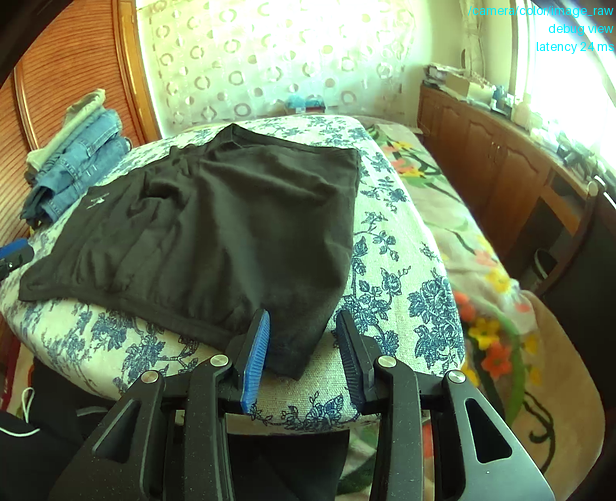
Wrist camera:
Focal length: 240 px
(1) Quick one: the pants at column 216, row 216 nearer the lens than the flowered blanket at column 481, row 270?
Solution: yes
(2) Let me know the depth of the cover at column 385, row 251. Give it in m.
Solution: roughly 0.163 meters
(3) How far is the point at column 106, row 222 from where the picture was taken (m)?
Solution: roughly 0.192 meters
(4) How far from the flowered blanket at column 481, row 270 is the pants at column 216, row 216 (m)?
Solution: roughly 0.569 meters
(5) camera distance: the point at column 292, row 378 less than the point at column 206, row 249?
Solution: yes
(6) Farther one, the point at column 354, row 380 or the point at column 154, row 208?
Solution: the point at column 154, row 208
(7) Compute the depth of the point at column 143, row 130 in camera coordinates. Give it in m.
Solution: roughly 1.073 meters
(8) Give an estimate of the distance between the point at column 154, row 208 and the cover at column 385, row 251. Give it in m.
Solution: roughly 0.217 meters
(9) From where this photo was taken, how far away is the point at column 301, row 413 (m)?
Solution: roughly 0.096 meters
